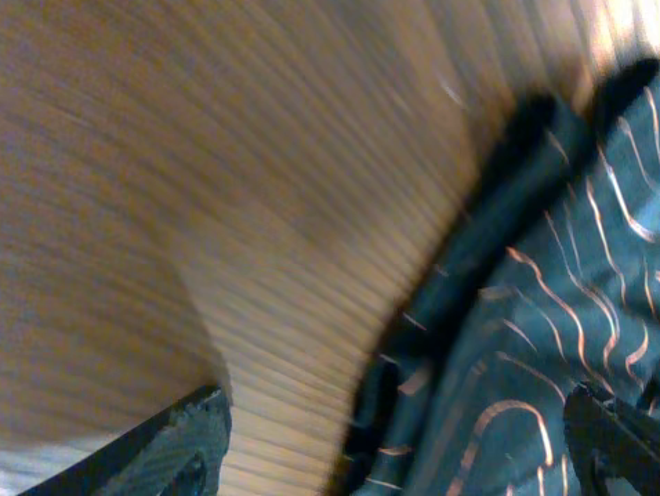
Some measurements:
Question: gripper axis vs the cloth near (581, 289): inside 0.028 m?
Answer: No

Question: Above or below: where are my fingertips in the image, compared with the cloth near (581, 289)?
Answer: The fingertips appear below the cloth near (581, 289) in the image.

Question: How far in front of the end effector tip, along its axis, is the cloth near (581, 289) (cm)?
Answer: The cloth near (581, 289): 5.1 cm.

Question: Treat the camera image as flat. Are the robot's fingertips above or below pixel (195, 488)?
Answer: The robot's fingertips appear above pixel (195, 488) in the camera image.

